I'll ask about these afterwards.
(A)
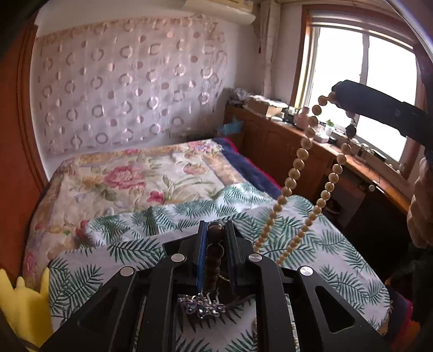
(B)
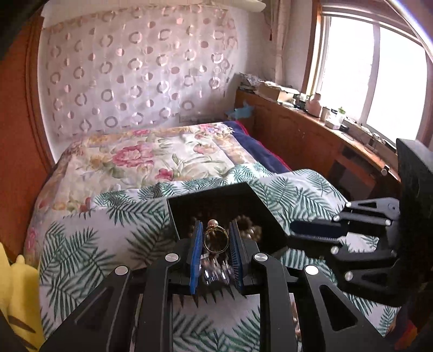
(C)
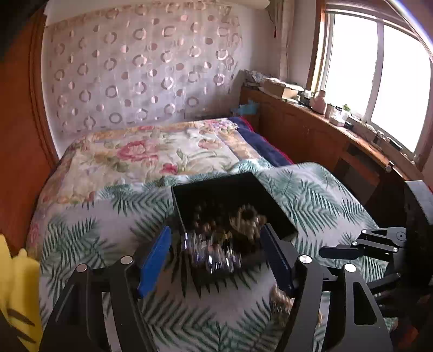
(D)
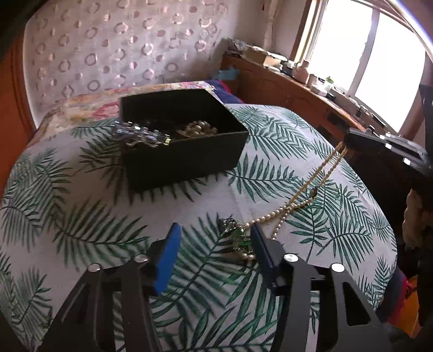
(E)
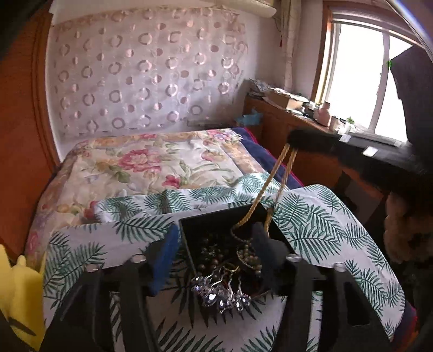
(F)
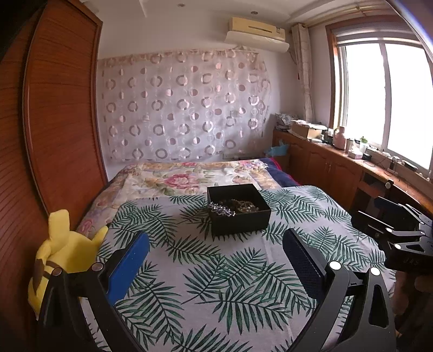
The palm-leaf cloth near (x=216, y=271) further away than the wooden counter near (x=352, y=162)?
no
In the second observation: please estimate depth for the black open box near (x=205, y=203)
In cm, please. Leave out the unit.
25
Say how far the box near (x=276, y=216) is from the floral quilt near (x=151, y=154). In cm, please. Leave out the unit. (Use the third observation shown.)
83
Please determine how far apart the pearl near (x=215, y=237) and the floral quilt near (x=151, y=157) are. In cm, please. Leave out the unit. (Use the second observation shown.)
88
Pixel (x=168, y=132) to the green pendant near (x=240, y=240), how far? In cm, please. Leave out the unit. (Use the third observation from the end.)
17
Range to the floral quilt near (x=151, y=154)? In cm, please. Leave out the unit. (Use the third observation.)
88
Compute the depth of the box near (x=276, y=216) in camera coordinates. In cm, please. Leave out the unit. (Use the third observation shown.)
21
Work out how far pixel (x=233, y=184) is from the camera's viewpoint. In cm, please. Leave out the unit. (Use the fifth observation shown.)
76
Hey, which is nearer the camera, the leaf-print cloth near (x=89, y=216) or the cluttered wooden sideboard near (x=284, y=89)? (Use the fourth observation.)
leaf-print cloth
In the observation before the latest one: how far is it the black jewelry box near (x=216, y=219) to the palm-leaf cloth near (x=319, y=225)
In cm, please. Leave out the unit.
23
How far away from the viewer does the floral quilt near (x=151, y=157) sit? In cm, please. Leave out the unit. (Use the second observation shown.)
90
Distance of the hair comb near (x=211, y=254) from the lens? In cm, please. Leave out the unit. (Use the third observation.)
14
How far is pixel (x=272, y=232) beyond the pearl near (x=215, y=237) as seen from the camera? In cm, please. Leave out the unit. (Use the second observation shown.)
9
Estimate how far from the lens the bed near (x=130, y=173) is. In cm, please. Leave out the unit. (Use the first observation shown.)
93
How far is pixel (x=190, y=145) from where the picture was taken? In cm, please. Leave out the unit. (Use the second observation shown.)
105
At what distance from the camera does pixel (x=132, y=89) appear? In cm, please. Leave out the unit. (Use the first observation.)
140
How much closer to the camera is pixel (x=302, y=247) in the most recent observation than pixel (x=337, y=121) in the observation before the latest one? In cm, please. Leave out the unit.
105
